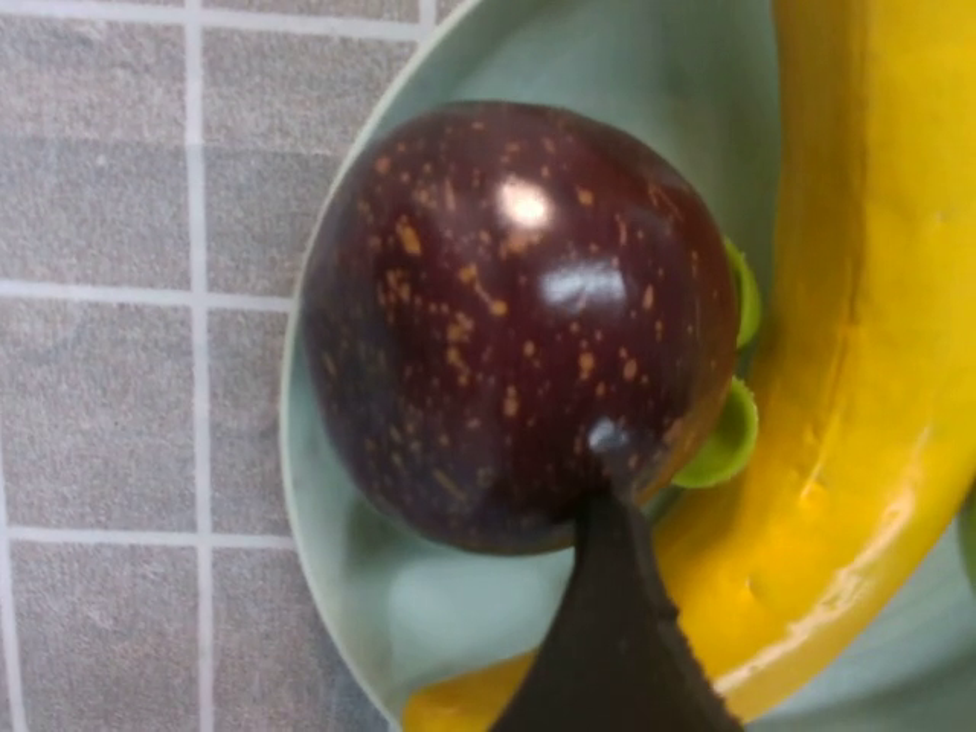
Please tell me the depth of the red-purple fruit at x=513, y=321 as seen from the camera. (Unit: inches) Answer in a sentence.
The estimated depth of the red-purple fruit at x=513, y=321 from the camera is 4.5 inches.

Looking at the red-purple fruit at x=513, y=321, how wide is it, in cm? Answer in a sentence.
From the image, the width of the red-purple fruit at x=513, y=321 is estimated at 6.2 centimeters.

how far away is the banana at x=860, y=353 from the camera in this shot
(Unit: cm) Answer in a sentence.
The banana at x=860, y=353 lies at roughly 13.4 centimeters from the camera.

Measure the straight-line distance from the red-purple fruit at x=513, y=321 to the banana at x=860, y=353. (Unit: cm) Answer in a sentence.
Measured in 3D, the distance from the red-purple fruit at x=513, y=321 to the banana at x=860, y=353 is 5.5 centimeters.

